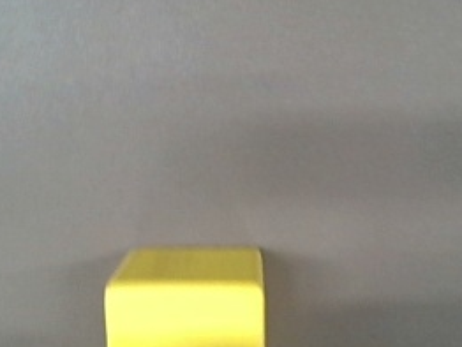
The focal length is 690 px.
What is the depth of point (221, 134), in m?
0.252
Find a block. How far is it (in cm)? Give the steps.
Pixel: (186, 340)
Opposite edges: (106, 340), (265, 340)
Size in pixels = 265 - 106 = 159 px
Real size ~ 4.9 cm
Depth = focal length * real size / size in pixels = 690 * 4.9 / 159 = 21.3 cm
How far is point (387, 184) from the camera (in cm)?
25.4
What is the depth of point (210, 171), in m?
0.254
